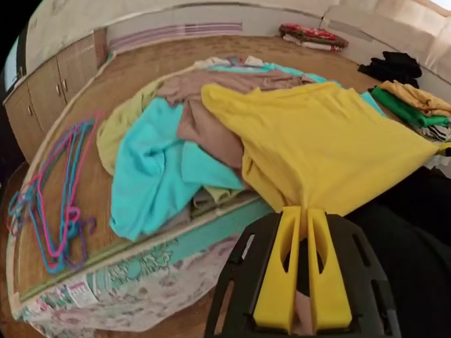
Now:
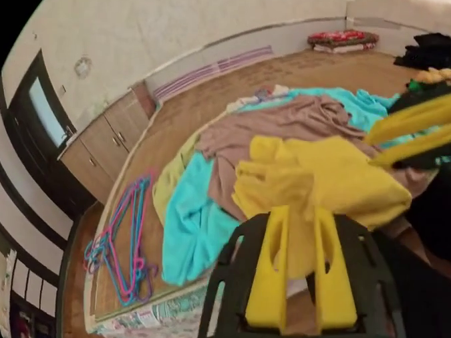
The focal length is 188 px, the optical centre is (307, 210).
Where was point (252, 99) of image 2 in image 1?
[224, 62]
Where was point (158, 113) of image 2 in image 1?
[108, 64]
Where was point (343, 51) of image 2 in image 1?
[311, 47]
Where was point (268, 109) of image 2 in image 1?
[242, 74]
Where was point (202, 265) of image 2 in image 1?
[166, 214]
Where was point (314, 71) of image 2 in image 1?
[283, 55]
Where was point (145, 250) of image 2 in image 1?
[81, 199]
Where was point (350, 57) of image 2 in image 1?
[318, 53]
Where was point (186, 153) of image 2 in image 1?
[146, 95]
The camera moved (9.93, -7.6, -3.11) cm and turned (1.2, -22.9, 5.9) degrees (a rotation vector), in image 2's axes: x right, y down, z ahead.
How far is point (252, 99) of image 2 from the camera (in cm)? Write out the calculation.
Match in image 1: (224, 62)
Lens distortion: too large to triangulate
Depth ≈ 71.5 cm
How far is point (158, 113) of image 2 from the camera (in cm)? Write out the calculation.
Match in image 1: (108, 64)
Lens distortion: too large to triangulate
Depth ≈ 122.5 cm
